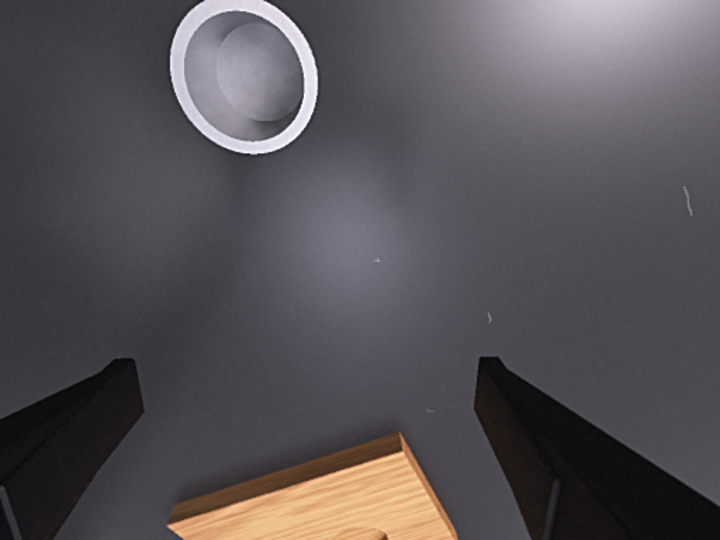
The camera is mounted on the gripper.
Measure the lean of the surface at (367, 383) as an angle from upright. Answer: Approximately 90°.
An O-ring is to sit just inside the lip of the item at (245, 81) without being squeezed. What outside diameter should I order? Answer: Approximately 3 centimetres.
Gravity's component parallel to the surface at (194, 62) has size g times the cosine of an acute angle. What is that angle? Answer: Approximately 2°.
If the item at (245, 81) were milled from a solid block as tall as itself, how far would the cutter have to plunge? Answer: Approximately 2 centimetres.
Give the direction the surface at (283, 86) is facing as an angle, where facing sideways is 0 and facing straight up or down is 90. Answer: Approximately 90°.
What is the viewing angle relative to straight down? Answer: Approximately 30°.
